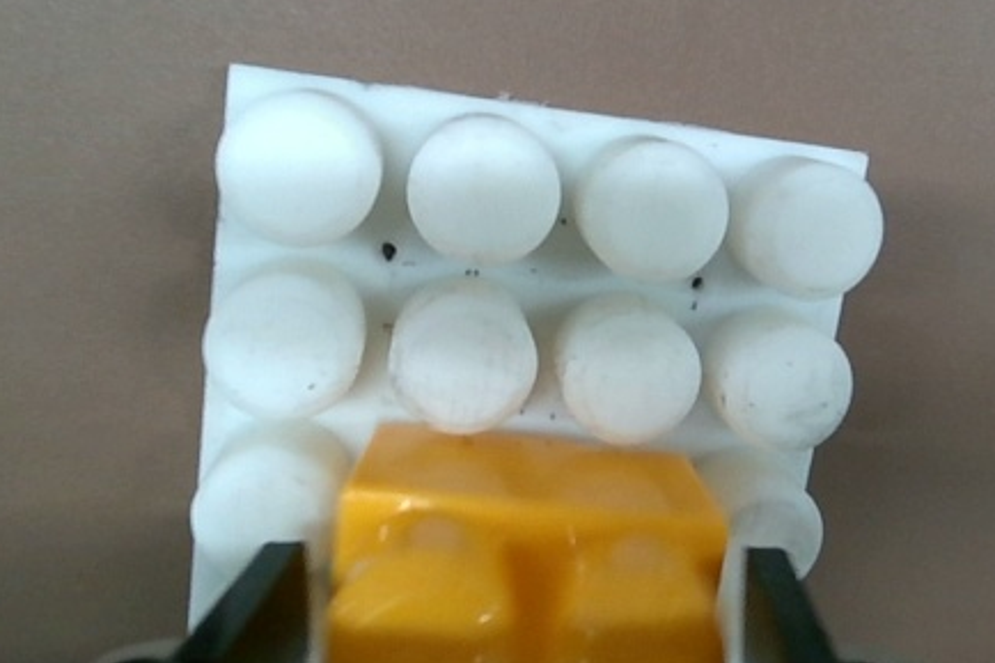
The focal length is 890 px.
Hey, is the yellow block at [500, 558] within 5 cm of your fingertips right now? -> yes
